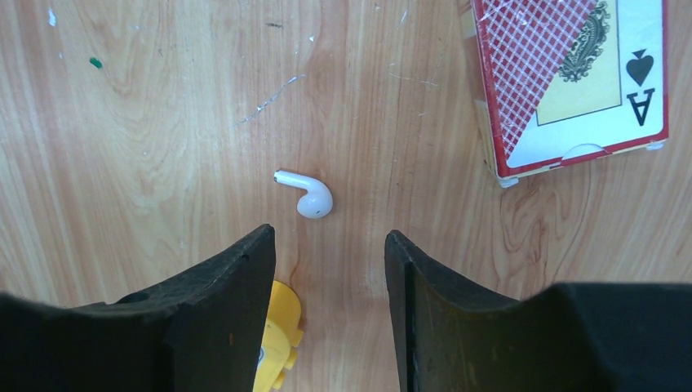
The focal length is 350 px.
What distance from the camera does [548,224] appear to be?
17.2cm

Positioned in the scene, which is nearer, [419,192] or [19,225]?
[419,192]

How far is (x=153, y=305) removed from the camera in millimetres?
70

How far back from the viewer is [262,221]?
0.601 ft

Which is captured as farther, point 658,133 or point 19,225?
point 19,225

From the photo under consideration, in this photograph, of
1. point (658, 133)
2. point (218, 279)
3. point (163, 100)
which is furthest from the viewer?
point (163, 100)

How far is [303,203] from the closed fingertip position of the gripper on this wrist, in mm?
29

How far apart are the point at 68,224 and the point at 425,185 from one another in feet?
0.64

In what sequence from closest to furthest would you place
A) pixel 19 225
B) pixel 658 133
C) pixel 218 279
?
pixel 218 279 → pixel 658 133 → pixel 19 225

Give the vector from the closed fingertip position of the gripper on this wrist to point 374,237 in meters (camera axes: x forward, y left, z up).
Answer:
(0.032, -0.023, -0.004)

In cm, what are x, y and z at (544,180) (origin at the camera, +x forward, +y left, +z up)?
(16.5, -9.6, 0.7)

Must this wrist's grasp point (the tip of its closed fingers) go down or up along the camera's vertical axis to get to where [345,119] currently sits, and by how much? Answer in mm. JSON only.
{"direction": "up", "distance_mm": 53}

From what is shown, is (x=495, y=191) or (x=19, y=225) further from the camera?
(x=19, y=225)

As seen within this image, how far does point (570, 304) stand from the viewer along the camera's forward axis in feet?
0.12

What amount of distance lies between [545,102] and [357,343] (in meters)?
0.16

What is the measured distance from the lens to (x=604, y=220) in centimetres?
17.0

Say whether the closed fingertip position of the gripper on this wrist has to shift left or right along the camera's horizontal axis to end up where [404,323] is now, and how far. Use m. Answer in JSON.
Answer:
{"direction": "right", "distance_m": 0.026}

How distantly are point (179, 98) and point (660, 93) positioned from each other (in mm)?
201

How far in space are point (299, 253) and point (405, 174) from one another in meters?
0.07

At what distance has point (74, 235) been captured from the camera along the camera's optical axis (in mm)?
194

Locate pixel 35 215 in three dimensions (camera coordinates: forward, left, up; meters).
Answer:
(0.192, 0.170, -0.012)

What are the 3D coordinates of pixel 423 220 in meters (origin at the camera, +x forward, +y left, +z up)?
(0.177, -0.041, -0.013)

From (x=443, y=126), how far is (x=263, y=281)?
0.10 meters

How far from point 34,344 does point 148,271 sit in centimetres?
17.6

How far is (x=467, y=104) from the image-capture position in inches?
6.20

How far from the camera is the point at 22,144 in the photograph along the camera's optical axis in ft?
0.59

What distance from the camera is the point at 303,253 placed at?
18.7 centimetres
